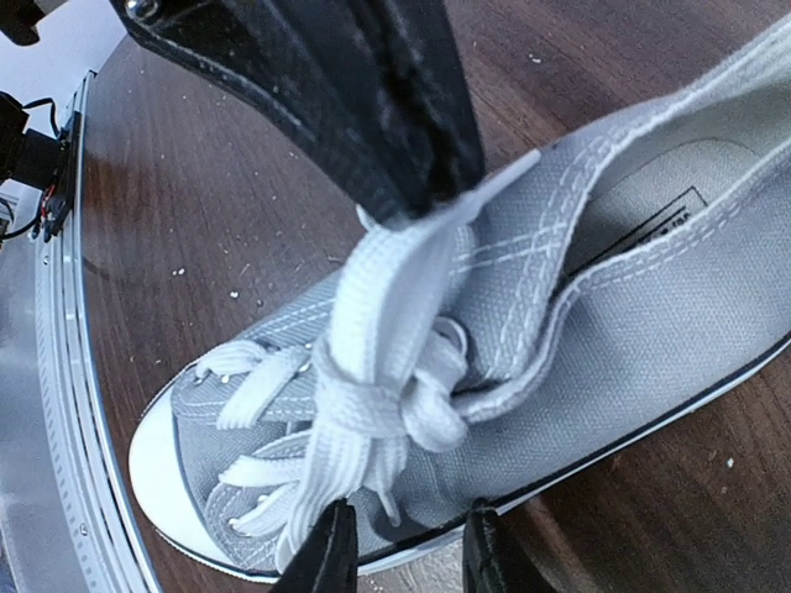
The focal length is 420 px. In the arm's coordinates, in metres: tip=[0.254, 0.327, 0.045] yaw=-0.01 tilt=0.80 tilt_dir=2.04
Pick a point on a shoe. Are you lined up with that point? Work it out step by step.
Shoe: at (492, 345)
Spot straight below the gripper: (407, 517)
Gap right in the picture: about 0.030 m
Gap up in the picture: about 0.037 m
Picture right, in the arm's axes = (cos(yaw), sin(yaw)) = (cos(-0.01), sin(-0.01)) = (1.000, -0.010)
Picture up, in the arm's axes = (-sin(yaw), cos(yaw)) = (0.010, 1.000)
Move = gap right * picture right + gap up * picture up = 0.030 * (1.000, -0.010) + 0.037 * (0.010, 1.000) = (0.030, 0.037) m
Goal = tip + move = (0.254, 0.327) + (0.030, 0.037) = (0.284, 0.364) m
Length of the move = sqrt(0.030^2 + 0.037^2) = 0.048 m
Lined up (within 0.02 m)? 0.048 >= 0.02, so no
